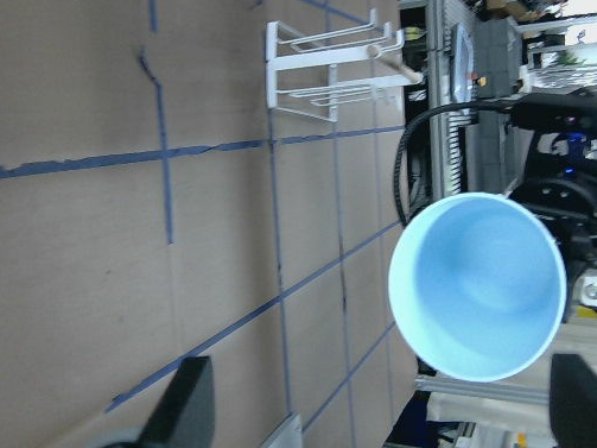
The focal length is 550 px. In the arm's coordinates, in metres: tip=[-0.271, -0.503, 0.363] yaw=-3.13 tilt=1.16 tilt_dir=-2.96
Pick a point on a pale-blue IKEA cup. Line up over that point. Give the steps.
Pale-blue IKEA cup: pixel (476, 275)
Spot straight below the gripper: left of the picture
Error right in the picture ≈ 0.158 m
Error up in the picture ≈ 0.003 m
Picture right, in the arm's axes = (cos(yaw), sin(yaw)) = (cos(-3.13), sin(-3.13)) = (-1.000, -0.012)
Picture up, in the arm's axes = (-sin(yaw), cos(yaw)) = (0.012, -1.000)
Move = error right × picture right + error up × picture up = 0.158 × (-1.000, -0.012) + 0.003 × (0.012, -1.000) = (-0.158, -0.005) m
Goal = tip + move = (-0.271, -0.503) + (-0.158, -0.005) = (-0.429, -0.508) m
Distance to move = √((-0.158)² + (-0.005)²) = 0.158 m
Lined up before the move (within 0.02 m)? 0.158 ≥ 0.02, so no
